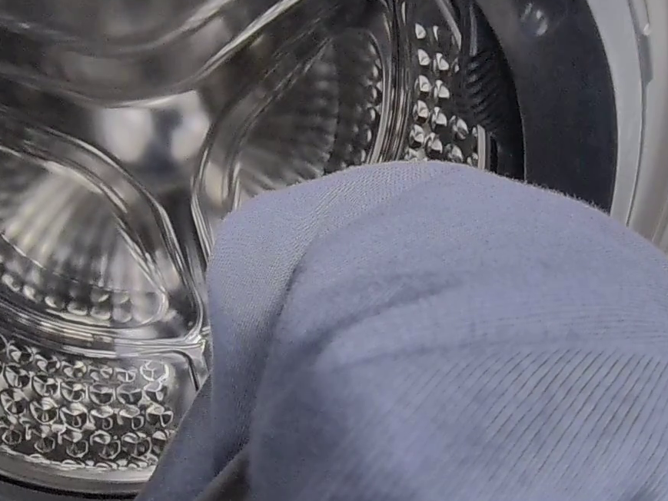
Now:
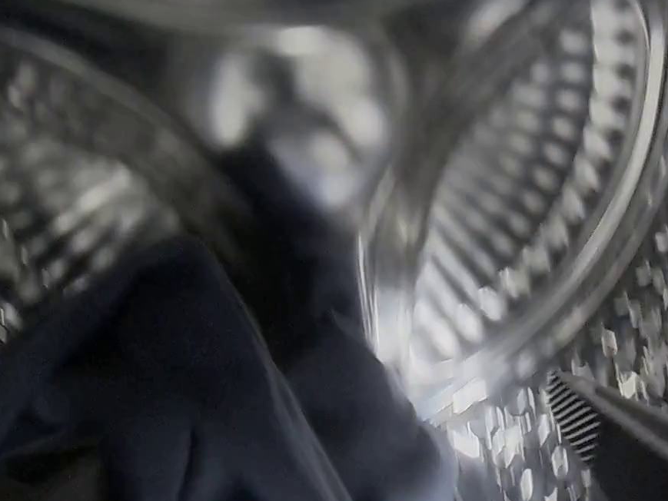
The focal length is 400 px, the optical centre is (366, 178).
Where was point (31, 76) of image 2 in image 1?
[1, 124]
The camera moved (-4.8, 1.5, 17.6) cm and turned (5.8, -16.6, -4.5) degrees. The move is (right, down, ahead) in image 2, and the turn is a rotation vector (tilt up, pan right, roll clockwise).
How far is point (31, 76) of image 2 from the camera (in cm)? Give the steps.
Same point in image 1: (1, 124)
Lens distortion: too large to triangulate
Depth by eye ≈ 15.4 cm
